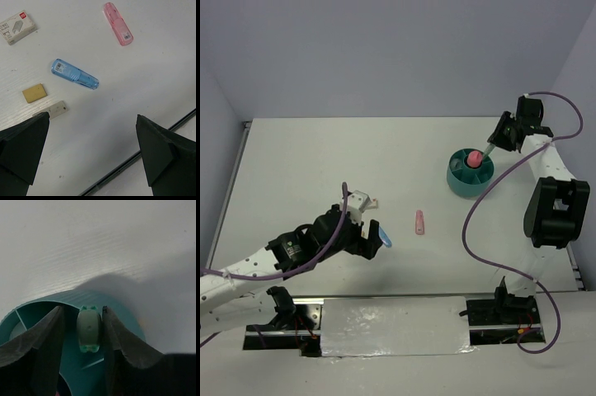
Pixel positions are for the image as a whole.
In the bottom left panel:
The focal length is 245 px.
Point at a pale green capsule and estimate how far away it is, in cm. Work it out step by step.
Position in the image: (88, 329)
Endpoints: (88, 308), (88, 352)
Size in pixels = 352 - 308 = 44 px
Actual size ≈ 2.4 cm
Distance from the camera = focal length · actual size / size in pixels = 245 · 2.4 / 44 = 13.4 cm
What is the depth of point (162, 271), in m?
0.262
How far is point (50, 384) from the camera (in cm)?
9.7
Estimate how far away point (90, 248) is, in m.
0.289
